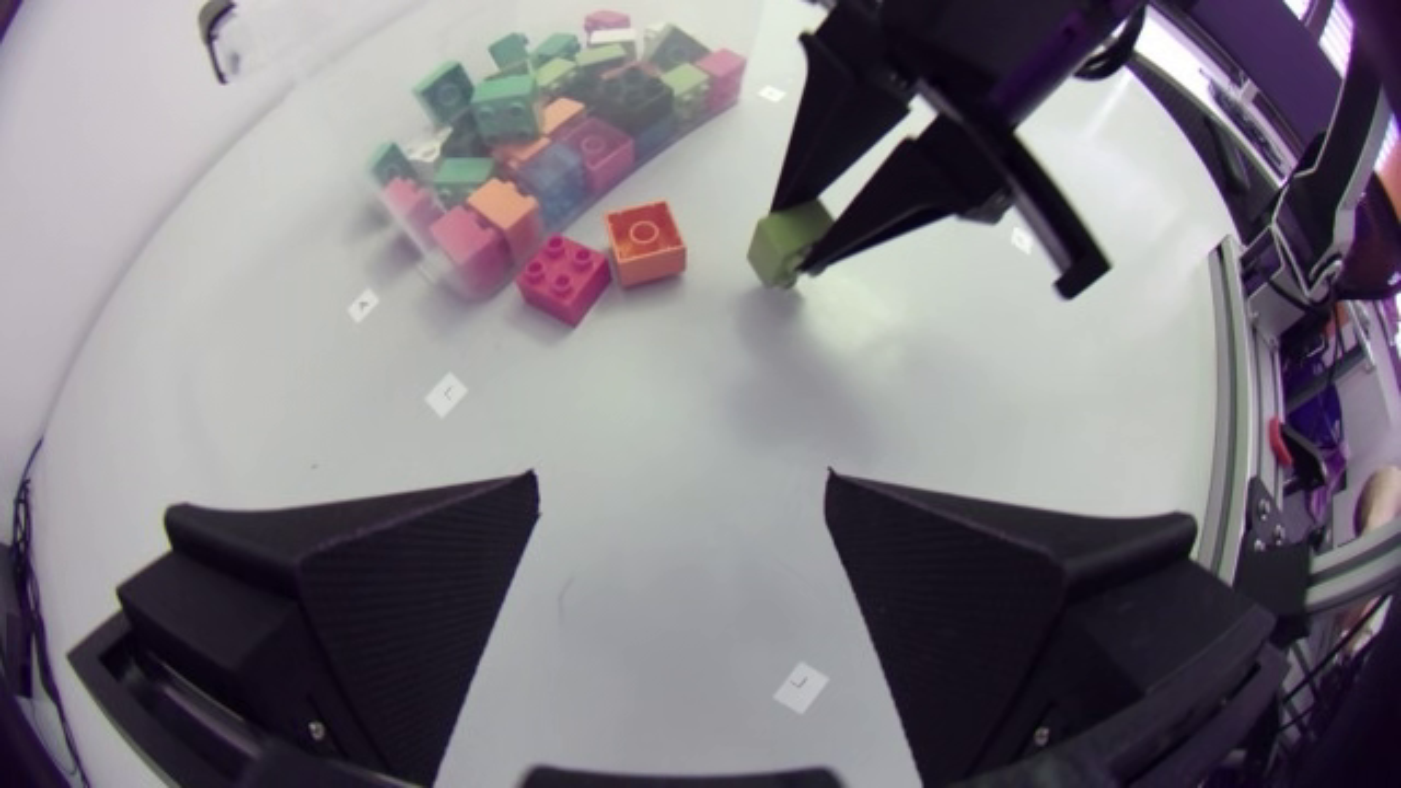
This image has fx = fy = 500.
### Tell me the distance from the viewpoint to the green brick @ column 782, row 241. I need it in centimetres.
Roughly 19cm.

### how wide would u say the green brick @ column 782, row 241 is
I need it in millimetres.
Roughly 24mm.

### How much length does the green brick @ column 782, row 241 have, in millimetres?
Roughly 37mm.

